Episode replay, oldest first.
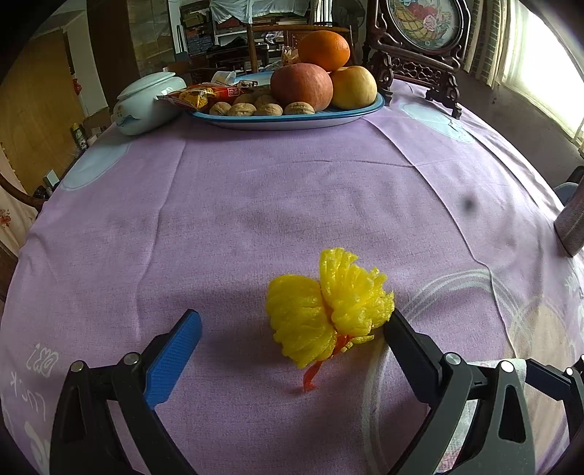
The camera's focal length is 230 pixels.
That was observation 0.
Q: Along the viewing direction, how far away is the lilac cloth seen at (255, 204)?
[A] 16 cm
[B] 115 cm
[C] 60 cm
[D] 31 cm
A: A
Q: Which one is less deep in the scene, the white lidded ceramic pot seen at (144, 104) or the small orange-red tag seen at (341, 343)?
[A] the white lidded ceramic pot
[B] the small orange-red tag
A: B
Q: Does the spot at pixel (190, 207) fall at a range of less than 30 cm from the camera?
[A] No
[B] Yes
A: B
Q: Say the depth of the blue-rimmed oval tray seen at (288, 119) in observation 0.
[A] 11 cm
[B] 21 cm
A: B
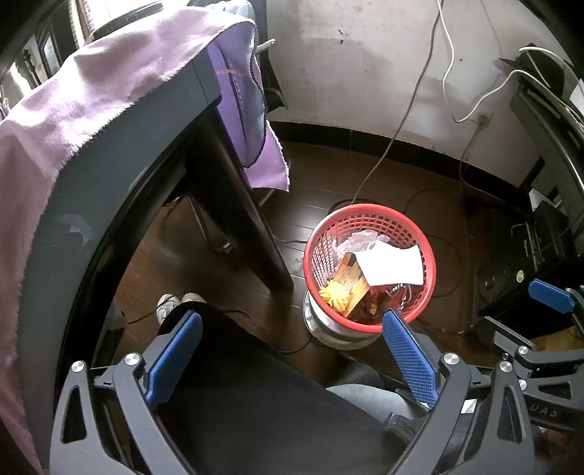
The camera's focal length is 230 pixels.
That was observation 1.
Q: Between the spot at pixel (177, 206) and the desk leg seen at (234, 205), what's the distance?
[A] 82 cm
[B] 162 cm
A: A
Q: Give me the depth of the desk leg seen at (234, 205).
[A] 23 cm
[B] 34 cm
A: B
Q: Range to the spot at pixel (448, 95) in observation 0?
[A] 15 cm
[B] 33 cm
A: B
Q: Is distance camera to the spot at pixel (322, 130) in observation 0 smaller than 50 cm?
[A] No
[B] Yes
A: B
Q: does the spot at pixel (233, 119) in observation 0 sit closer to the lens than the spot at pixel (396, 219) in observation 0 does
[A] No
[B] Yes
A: A
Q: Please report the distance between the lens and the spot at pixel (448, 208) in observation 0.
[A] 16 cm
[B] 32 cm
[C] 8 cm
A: A
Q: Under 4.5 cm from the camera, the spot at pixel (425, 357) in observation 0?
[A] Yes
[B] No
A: B
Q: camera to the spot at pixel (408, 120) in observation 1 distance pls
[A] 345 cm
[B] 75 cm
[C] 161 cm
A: B
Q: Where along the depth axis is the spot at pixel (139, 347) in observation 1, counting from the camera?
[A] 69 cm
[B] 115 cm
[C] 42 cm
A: A
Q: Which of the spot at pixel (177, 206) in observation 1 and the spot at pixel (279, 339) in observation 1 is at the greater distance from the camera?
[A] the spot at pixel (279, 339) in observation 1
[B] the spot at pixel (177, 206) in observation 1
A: B
